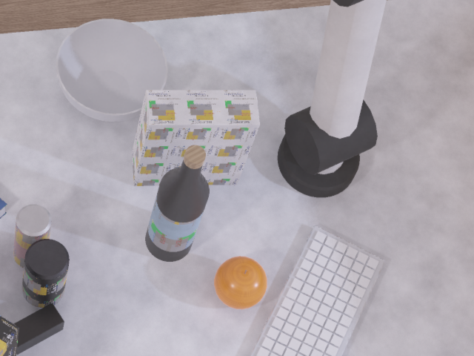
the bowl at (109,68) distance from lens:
8.0 feet.
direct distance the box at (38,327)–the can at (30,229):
0.5 feet.
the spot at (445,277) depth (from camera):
7.8 feet.
